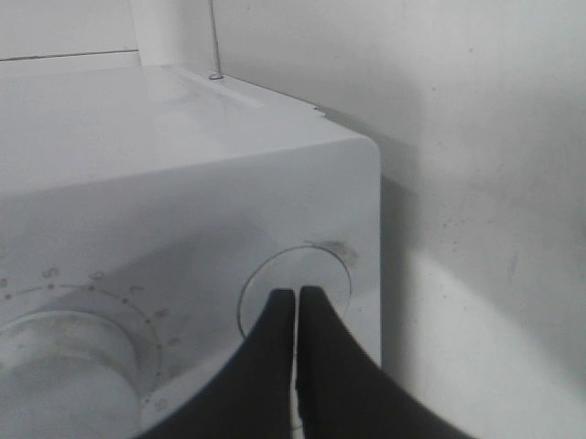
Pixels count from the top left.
depth from camera for the round button at pixel (320,270)
Reply in plain English.
Answer:
It's roughly 13.6 centimetres from the lens.
distance camera the spot at (210,208)
Reply in plain English.
Answer:
The spot at (210,208) sits about 11.7 centimetres away.
Need the farther of the spot at (87,65) and the spot at (546,336) from the camera. Reply in plain English.
Answer:
The spot at (87,65) is further.
Please report the distance between the lens and the spot at (135,207). Reply in plain English.
Answer:
Its depth is about 11.0 centimetres.
Along the viewing direction, how far away is the spot at (294,165)? Reply in plain English.
Answer:
Around 12.4 centimetres.
Looking at this photo, what's the depth of the spot at (537,253)? Reply in plain English.
Answer:
That's 10.8 centimetres.
What's the depth to the spot at (83,269)? Reply in plain English.
Answer:
10.9 centimetres or so.
